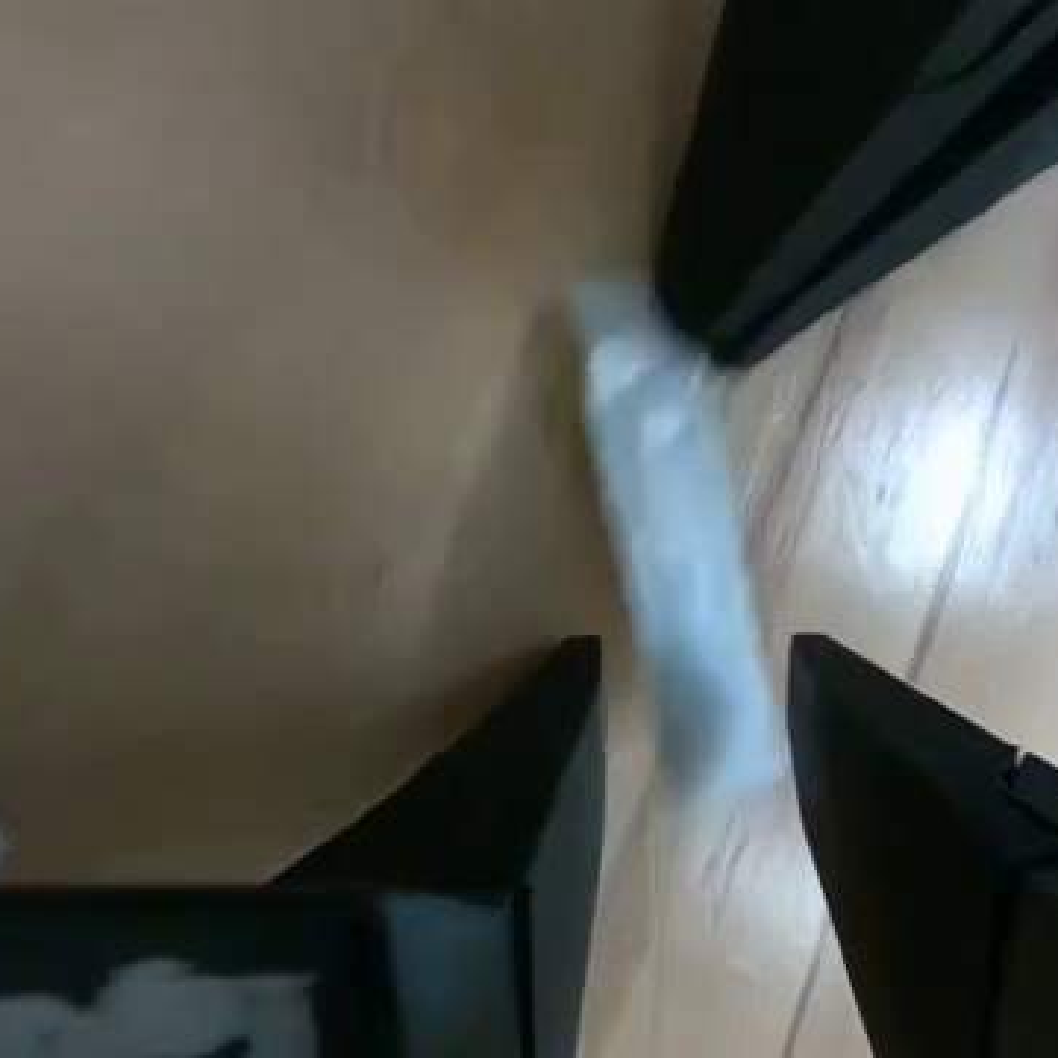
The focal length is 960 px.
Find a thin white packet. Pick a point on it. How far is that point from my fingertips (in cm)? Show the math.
Where the fingertips would meet: at (722, 690), depth ≈ 10.9 cm
Thin white packet: at (653, 412), depth ≈ 11.7 cm
Forward = object depth − fingertip depth = 11.7 − 10.9 = 0.8 cm
Right of the fingertips ≈ -0.8 cm
Down from the fingertips ≈ -3.2 cm
Distance = √(forward² + right² + down²) = √(0.8² + (-0.8)² + (-3.2)²) = 3.4 cm
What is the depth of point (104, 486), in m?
0.08
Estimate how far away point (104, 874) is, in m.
0.08
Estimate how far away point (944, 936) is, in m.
0.07
